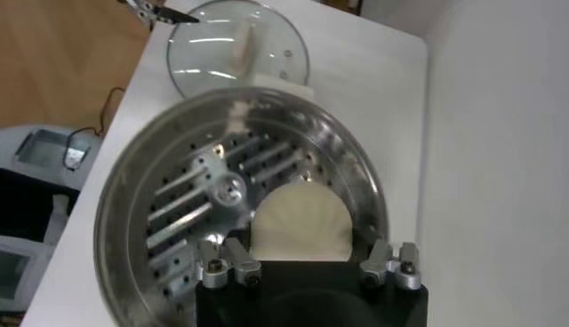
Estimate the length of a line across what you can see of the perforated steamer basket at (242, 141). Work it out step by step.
Actual span: about 29.0 cm
Opposite edges: (95, 255), (353, 138)
Apparent span = sqrt((353 - 95)^2 + (255 - 138)^2) = 283 px
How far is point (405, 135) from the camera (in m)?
0.616
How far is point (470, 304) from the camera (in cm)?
40.8
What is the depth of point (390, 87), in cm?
64.4
